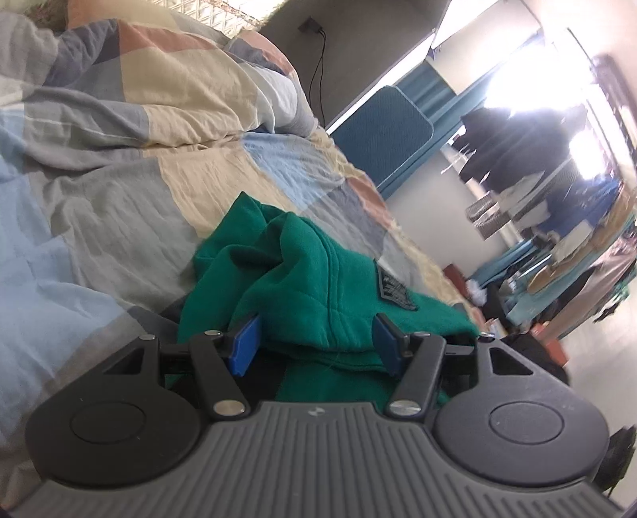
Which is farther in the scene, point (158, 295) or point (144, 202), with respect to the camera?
point (144, 202)

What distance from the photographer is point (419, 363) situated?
0.265ft

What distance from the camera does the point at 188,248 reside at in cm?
27.9

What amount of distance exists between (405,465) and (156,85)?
45.4 centimetres

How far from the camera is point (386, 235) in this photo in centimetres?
81.2

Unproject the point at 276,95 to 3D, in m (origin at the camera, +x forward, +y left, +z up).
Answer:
(0.528, 0.082, 0.306)

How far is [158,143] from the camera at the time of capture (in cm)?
32.6

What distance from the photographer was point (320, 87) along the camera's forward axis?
138.9cm

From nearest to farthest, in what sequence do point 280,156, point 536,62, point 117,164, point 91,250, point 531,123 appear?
point 91,250
point 117,164
point 280,156
point 531,123
point 536,62

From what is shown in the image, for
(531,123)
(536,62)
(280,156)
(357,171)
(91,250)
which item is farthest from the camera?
(536,62)

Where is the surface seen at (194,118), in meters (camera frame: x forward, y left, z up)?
(0.374, 0.179, 0.192)

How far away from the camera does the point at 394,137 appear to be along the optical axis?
4.714ft

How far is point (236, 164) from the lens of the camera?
1.563 ft

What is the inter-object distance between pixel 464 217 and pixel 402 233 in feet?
5.938

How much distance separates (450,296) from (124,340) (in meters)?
0.926

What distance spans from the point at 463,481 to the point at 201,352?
0.264ft

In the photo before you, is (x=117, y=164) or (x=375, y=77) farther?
(x=375, y=77)

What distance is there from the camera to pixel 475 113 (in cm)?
167.1

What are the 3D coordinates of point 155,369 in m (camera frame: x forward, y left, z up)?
(0.071, 0.046, -0.034)

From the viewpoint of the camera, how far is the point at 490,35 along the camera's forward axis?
1.588m

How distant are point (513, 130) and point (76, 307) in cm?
176.1

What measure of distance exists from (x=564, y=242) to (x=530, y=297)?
1.706 feet

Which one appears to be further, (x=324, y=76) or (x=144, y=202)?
(x=324, y=76)
